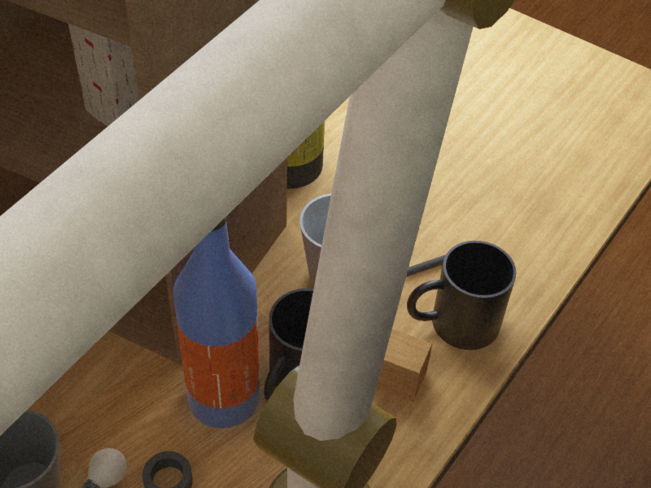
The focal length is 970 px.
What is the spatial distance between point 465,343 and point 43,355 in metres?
0.76

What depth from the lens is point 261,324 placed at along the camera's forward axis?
3.564 feet

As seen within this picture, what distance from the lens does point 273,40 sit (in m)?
0.42

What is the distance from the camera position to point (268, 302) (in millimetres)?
1108

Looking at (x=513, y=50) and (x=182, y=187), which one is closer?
(x=182, y=187)

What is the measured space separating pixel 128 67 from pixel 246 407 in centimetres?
35.8

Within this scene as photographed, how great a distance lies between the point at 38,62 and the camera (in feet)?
3.36

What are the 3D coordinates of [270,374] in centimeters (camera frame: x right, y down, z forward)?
(-5.4, 12.9, 95.4)

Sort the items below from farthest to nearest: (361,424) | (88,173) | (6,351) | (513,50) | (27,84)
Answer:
1. (513,50)
2. (27,84)
3. (361,424)
4. (88,173)
5. (6,351)

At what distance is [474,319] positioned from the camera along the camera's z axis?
1.03 metres

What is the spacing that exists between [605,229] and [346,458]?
1.923 ft

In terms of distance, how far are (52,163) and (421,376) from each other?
0.43m

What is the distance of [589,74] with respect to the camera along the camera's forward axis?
1.39m

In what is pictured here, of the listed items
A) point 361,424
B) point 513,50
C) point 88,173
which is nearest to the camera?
point 88,173

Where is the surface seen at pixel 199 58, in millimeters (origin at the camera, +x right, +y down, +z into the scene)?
(-55, -81, 420)

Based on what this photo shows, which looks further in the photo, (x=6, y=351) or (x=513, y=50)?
(x=513, y=50)

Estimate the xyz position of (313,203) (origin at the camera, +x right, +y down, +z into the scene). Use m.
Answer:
(-0.013, -0.045, 1.084)

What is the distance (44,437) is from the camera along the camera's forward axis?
92.9 centimetres

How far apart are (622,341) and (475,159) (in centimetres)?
102.4

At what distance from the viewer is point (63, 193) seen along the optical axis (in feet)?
1.22

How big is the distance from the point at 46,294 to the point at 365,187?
0.28m

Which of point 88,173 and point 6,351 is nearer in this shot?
point 6,351

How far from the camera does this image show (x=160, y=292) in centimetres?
110.1
